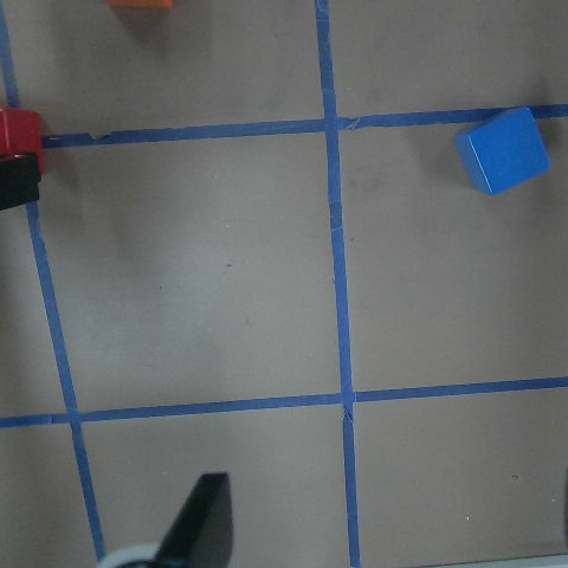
Relative to the gripper, where exactly is the red block located at x=2, y=130: left/right, above/below, ahead/behind in inches? No need to be exact. Format: JSON Count right and up and forward as positive. Answer: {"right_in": -10, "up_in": 6, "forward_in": 9}
What is the current distance between the fingertips and the blue block located at x=502, y=153 in inches? No need to be exact. Format: JSON Answer: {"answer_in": 12}
